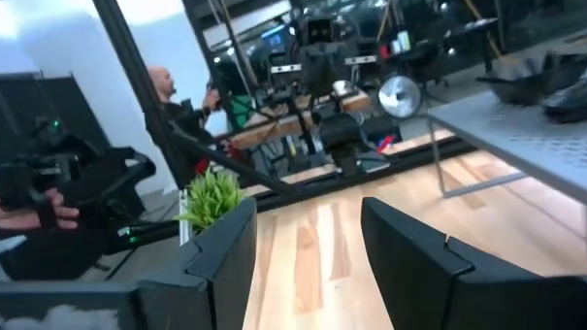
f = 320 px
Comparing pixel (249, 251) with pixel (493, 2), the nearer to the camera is pixel (249, 251).
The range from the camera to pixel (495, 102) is 0.4 m.
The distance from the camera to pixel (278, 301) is 0.4 m.
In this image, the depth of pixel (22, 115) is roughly 2.5 m.
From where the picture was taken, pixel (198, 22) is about 3.6 m away.
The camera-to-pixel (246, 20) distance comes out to 3.8 m.
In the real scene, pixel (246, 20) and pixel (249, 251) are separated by 4.1 m, point to point.
